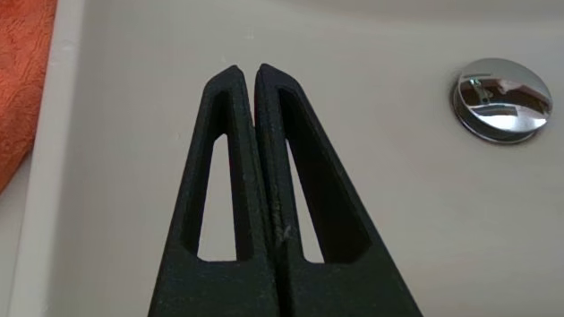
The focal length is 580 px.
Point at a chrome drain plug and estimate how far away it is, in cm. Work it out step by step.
Location: (501, 98)
Opposite edges: (455, 79), (545, 124)
Span in the image = √((545 − 455)² + (124 − 79)²) = 101 px
Physical span ≈ 6.7 cm
Distance from the camera = focal length × physical span ÷ span in the image = 580 × 6.7 ÷ 101 = 38.5 cm
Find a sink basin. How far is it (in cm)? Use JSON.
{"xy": [340, 6], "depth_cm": 47.9}
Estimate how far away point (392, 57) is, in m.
0.449
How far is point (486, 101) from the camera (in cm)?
41.0
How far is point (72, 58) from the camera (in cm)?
31.9
